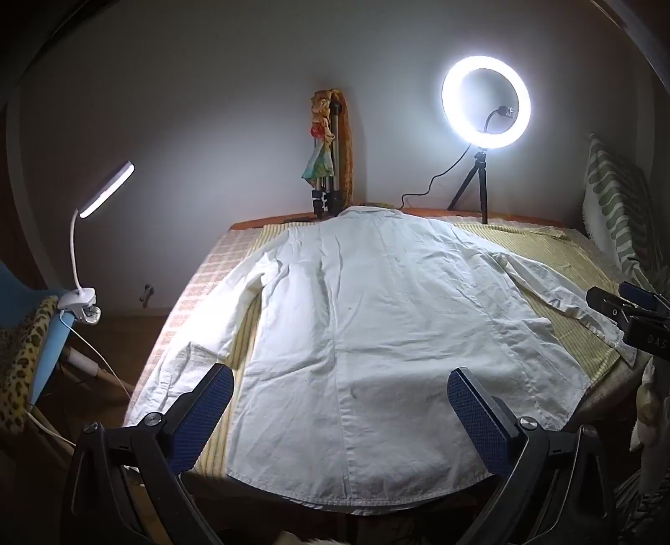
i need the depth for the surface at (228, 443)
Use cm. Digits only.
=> 21.4
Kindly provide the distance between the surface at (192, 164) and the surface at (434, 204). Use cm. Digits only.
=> 70.9
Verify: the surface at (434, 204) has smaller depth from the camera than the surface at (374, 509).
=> No
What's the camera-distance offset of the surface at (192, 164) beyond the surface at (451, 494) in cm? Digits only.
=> 40.8
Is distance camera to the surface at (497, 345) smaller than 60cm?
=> Yes
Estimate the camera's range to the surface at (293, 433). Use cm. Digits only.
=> 22.5
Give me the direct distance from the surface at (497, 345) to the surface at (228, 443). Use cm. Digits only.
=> 34.6
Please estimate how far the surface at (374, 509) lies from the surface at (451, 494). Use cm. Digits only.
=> 7.6
